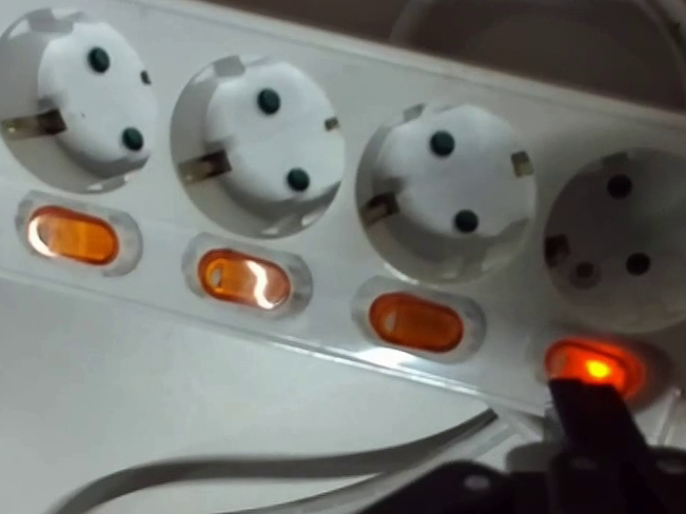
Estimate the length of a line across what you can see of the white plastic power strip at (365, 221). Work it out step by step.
Real size: about 7.2 cm
Edge pixels: (332, 358), (408, 52)
Apparent size = sqrt((408 - 332)^2 + (358 - 52)^2) = 315 px
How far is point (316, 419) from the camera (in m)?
0.24
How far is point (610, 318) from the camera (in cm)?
17.7
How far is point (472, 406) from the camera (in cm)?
23.9
